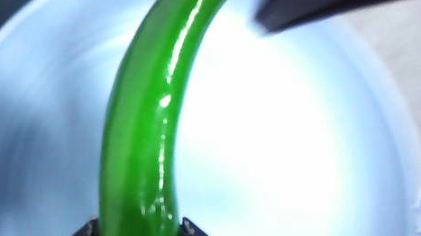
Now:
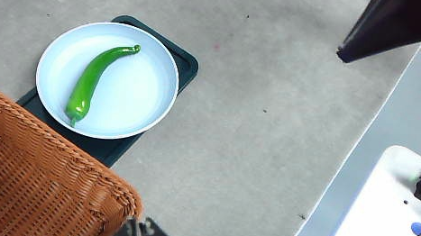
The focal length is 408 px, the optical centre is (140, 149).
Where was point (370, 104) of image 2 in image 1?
out of view
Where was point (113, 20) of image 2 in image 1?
out of view
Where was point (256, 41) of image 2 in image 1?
out of view
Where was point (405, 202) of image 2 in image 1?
out of view
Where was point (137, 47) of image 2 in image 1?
out of view
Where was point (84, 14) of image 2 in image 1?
out of view
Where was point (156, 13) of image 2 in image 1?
out of view
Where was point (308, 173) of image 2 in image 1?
out of view
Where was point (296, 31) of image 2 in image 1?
out of view
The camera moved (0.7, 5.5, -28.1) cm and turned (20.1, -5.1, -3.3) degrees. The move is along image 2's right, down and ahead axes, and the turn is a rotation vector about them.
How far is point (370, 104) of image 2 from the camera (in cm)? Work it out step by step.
Same point in image 1: out of view, so can't triangulate
Depth: about 61.1 cm
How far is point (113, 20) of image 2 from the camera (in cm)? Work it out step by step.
Same point in image 1: out of view, so can't triangulate
Depth: about 65.7 cm
